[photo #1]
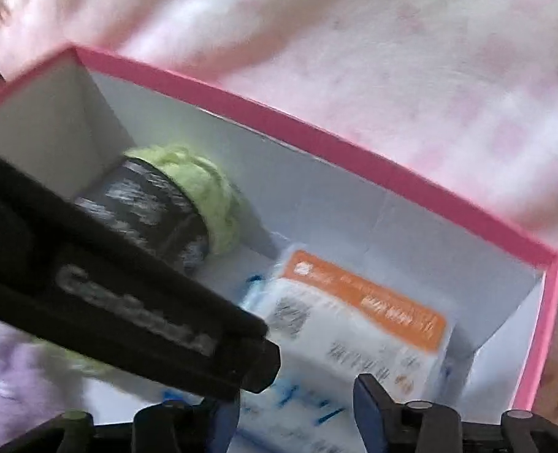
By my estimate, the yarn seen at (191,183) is 0.229 m from the camera.
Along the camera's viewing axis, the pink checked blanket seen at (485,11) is 0.174 m out.
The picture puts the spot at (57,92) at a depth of 0.234 m.
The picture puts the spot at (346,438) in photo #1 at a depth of 0.182 m.
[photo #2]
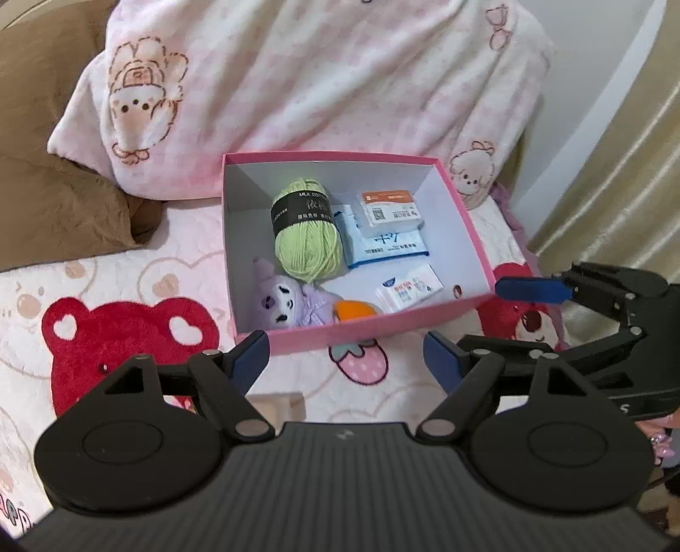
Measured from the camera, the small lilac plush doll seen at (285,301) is 0.339 m away.
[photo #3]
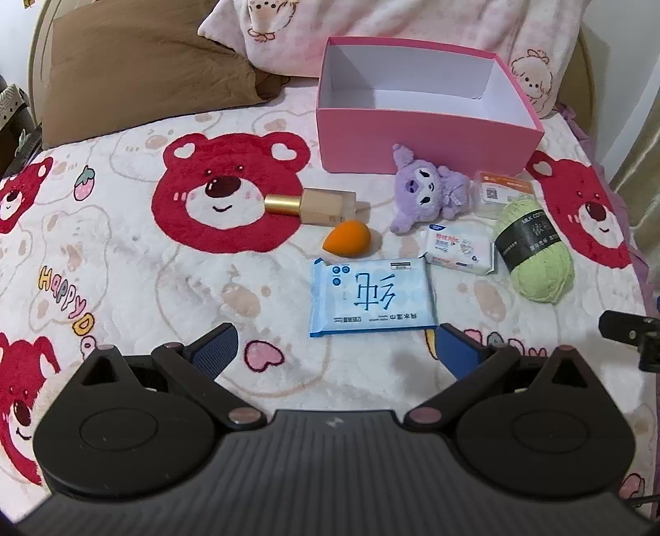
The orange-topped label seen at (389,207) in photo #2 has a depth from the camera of 0.427 m.
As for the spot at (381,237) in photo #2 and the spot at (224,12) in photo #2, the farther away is the spot at (381,237) in photo #2.
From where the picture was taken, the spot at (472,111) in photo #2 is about 0.404 m away.
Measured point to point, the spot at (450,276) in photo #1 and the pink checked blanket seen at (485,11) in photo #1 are 0.126 m apart.
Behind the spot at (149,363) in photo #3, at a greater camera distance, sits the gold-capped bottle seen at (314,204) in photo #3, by 0.278 m.
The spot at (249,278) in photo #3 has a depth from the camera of 0.331 m.
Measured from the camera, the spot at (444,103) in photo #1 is 0.204 m away.
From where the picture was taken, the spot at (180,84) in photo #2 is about 0.256 m away.
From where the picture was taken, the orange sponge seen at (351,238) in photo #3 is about 0.328 m away.
